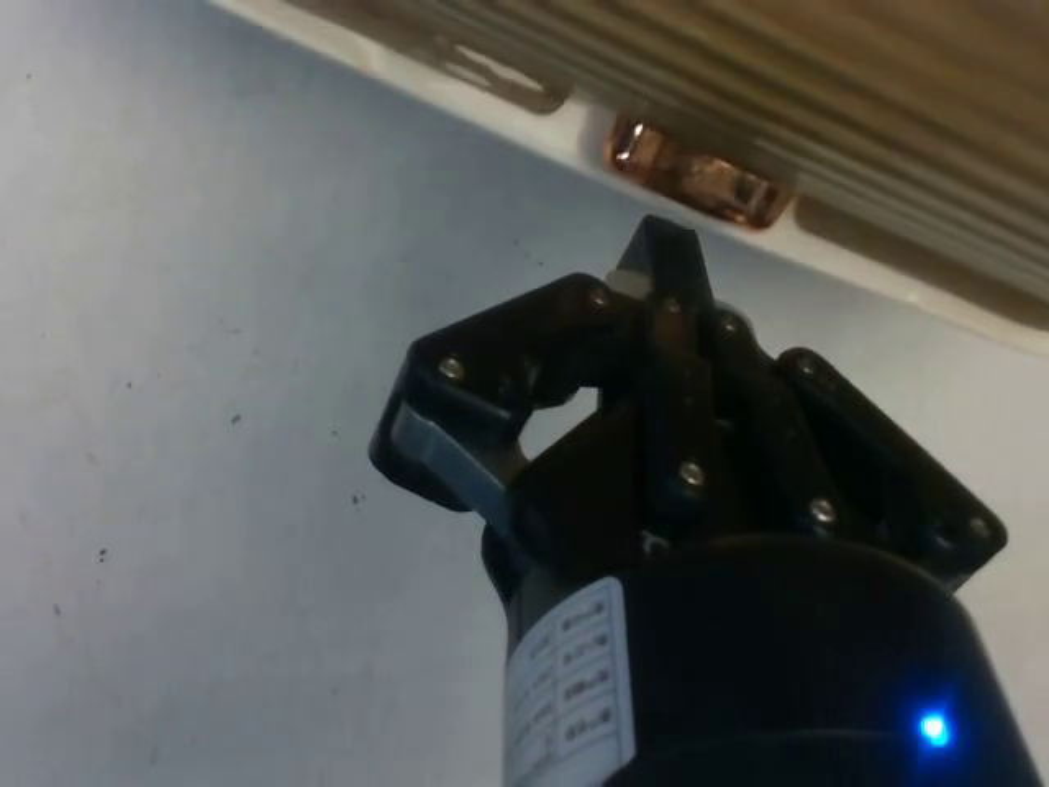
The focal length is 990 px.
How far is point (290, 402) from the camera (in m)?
0.39
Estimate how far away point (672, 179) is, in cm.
23.5
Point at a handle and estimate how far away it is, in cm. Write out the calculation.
Pixel: (697, 172)
Endpoints: (609, 138), (782, 214)
Size in the image = sqrt((782 - 609)^2 + (214 - 138)^2) = 189 px
Physical size ≈ 4.7 cm
Depth = focal length * physical size / size in the image = 990 * 4.7 / 189 = 24.6 cm
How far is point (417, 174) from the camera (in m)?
0.36
